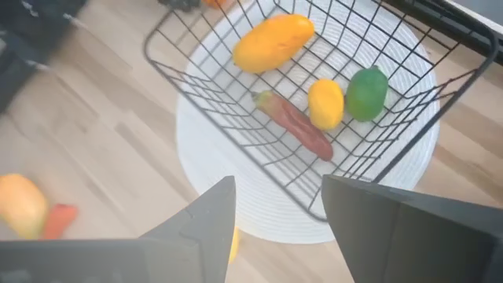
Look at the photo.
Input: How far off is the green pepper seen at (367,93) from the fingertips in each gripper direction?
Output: Right by 12.3 cm, up by 0.4 cm and forward by 21.2 cm.
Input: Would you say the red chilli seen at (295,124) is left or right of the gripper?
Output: Right.
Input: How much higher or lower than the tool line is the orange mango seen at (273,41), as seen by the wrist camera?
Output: Up by 6.3 cm.
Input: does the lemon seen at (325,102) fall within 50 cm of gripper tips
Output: Yes.
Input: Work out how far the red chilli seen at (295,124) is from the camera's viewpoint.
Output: 33.4 cm.
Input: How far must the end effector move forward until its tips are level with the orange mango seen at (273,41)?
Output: 26.3 cm.
